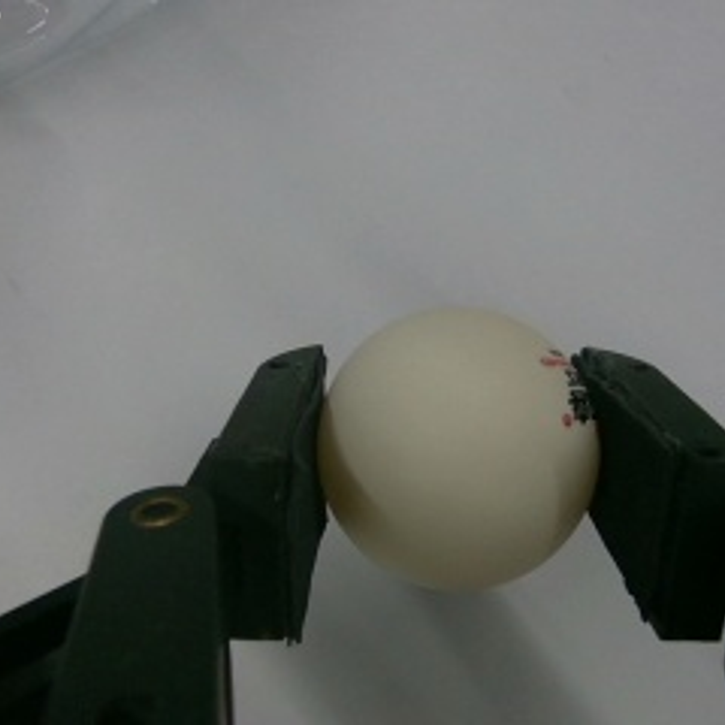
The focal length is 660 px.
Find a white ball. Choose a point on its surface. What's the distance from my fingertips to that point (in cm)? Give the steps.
Where the fingertips would meet: pixel (449, 400), depth: about 11.2 cm
White ball: pixel (457, 442), depth: about 7.4 cm
Forward = object depth - fingertip depth = 7.4 - 11.2 = -3.8 cm
Right of the fingertips: about -0.2 cm
Down from the fingertips: about 0.3 cm
Distance = sqrt(forward^2 + right^2 + down^2) = sqrt((-3.8)^2 + (-0.2)^2 + 0.3^2) = 3.8 cm
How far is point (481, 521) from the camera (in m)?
0.074
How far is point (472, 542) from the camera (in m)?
0.075
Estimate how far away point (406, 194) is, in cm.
17.4
